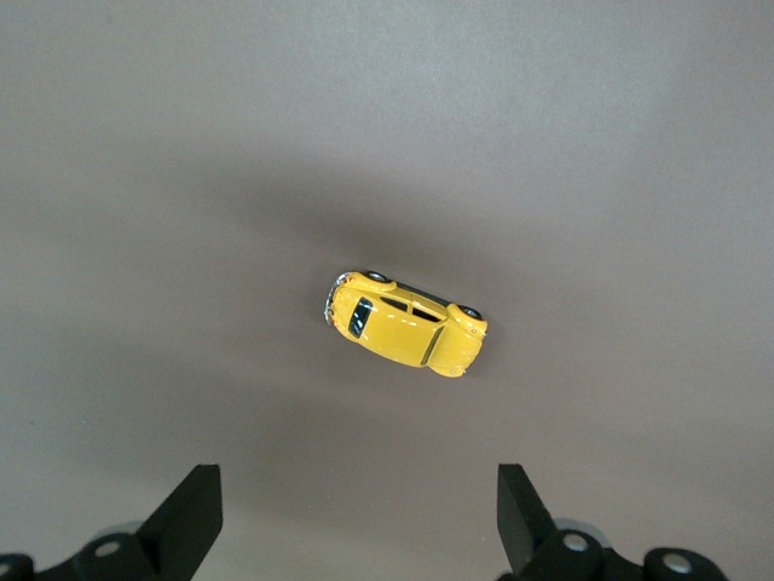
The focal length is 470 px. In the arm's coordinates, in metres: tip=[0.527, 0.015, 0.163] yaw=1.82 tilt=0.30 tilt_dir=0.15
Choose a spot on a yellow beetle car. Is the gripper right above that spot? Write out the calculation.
Yellow beetle car: at (413, 327)
Going straight down, the gripper lands at: (379, 317)
Offset right in the image ≈ 0.020 m
Offset up in the image ≈ -0.006 m
Image right, in the arm's axes = (cos(yaw), sin(yaw)) = (cos(1.82), sin(1.82)) = (-0.247, 0.969)
Image up, in the arm's axes = (-sin(yaw), cos(yaw)) = (-0.969, -0.247)
Move = offset right × image right + offset up × image up = 0.020 × (-0.247, 0.969) + (-0.006) × (-0.969, -0.247) = (0.001, 0.021) m
Goal = tip + move = (0.527, 0.015) + (0.001, 0.021) = (0.528, 0.036) m
Length of the move = √(0.001² + 0.021²) = 0.021 m
Lined up (within 0.02 m)? 0.021 ≥ 0.02, so no
